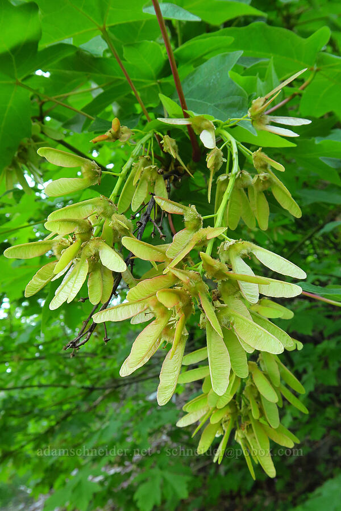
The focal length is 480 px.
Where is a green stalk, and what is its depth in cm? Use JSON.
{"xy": [229, 186], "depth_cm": 26.7}
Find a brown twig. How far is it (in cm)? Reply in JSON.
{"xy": [115, 286], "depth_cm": 24.8}
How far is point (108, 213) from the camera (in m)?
0.251
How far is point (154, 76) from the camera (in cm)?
38.1
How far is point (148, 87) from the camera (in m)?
0.397
